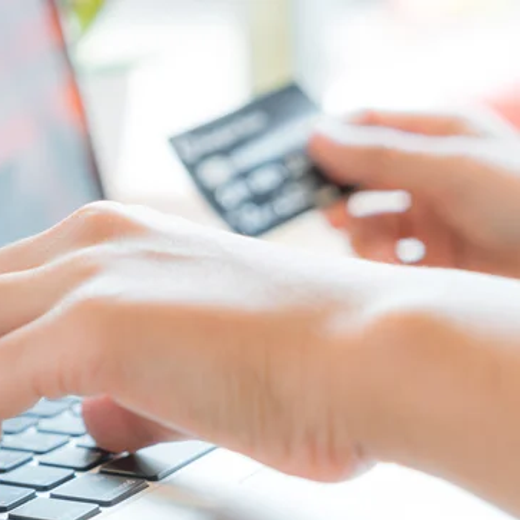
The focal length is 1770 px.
the black credit card at (258,162) camera depth = 28.1 inches.
